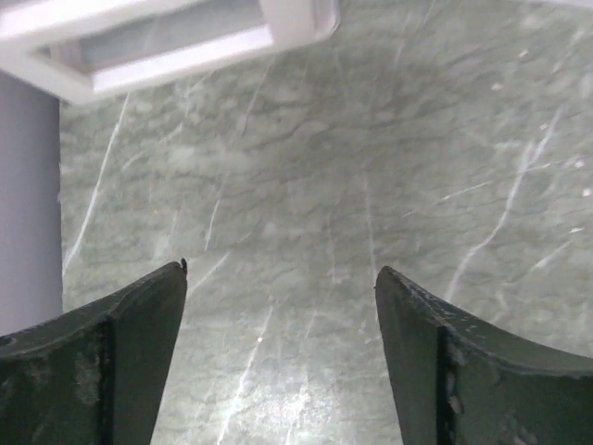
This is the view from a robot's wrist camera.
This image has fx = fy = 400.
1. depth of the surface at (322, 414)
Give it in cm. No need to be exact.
23 cm from the camera.
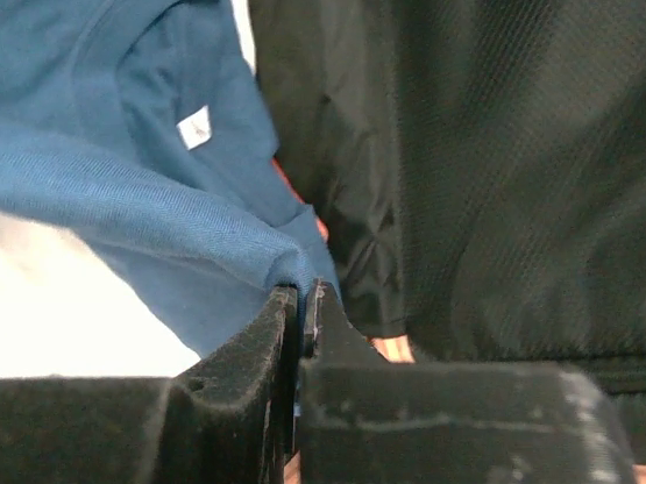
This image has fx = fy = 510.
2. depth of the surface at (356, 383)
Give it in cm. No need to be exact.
3 cm from the camera.
